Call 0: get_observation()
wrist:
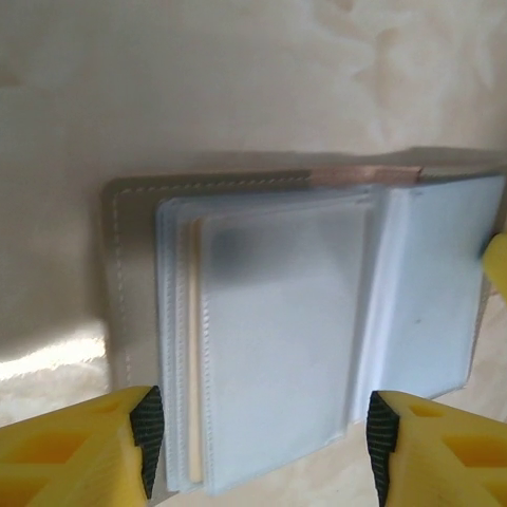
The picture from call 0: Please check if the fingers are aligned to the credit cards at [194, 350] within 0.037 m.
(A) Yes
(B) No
A
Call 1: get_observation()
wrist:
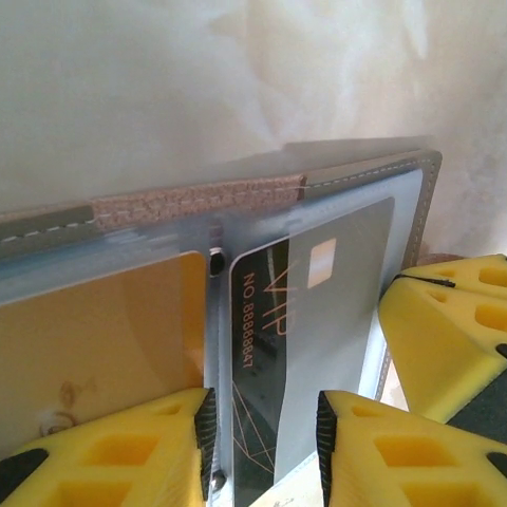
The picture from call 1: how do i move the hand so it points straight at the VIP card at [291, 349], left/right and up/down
right: 0.006 m / up: 0.008 m
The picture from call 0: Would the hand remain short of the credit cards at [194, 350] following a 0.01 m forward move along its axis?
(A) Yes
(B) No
A
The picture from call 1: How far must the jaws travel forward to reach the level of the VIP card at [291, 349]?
0.011 m
